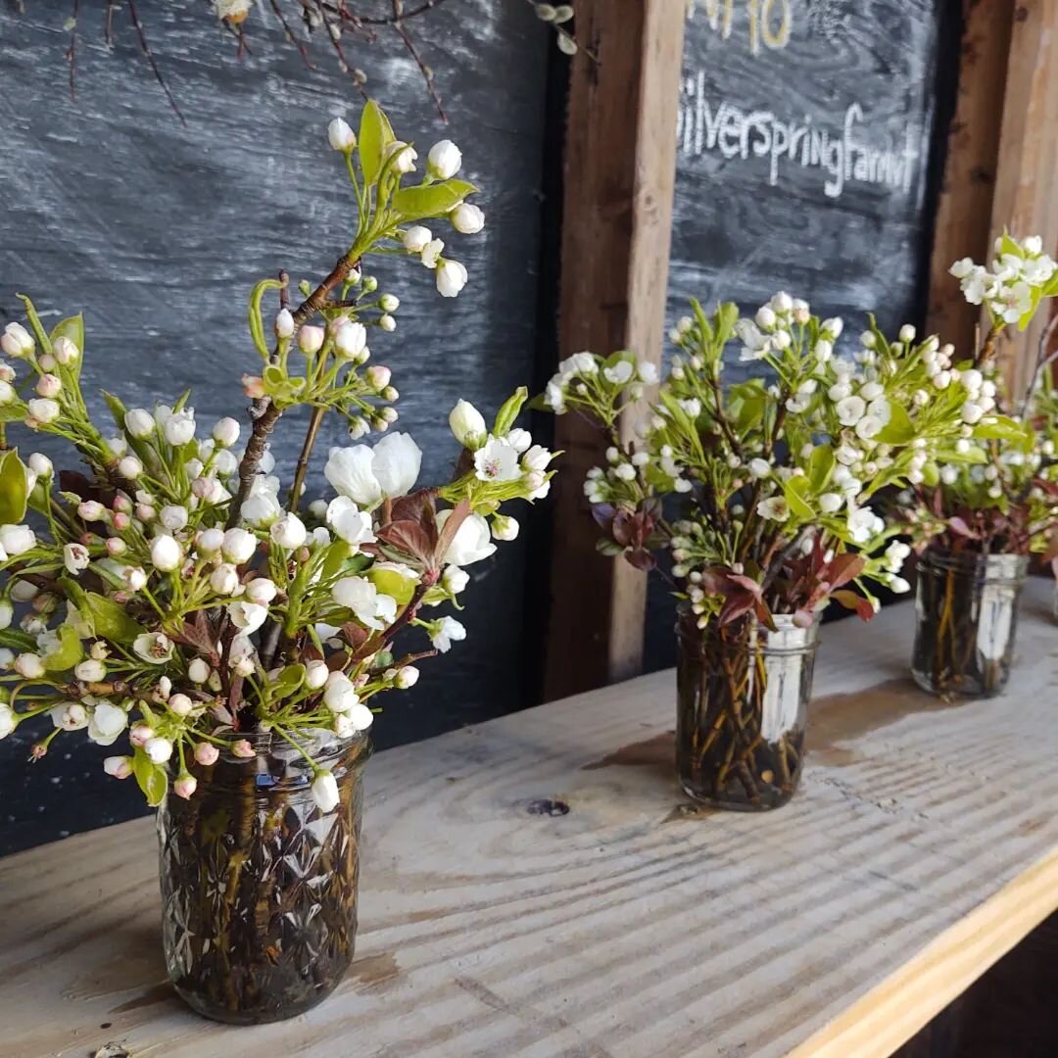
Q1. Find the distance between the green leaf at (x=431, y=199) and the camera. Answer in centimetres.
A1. 51.7 cm.

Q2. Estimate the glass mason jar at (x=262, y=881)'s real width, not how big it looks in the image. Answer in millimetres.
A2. 72 mm.

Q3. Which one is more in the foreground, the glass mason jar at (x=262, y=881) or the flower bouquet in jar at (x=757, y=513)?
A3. The glass mason jar.

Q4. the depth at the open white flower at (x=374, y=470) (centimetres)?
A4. 56.1 cm.

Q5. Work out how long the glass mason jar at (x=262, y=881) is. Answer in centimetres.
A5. 10.2 cm.

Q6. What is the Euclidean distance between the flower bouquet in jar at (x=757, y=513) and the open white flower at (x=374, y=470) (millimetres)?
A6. 262 mm.

